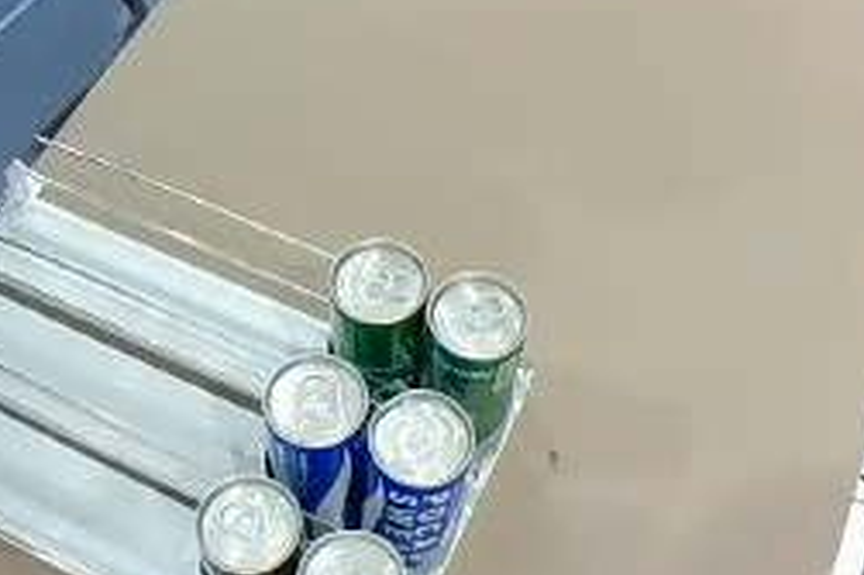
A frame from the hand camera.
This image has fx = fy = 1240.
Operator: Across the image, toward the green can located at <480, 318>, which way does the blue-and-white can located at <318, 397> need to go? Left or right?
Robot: Right.
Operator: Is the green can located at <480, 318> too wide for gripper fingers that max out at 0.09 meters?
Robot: No.
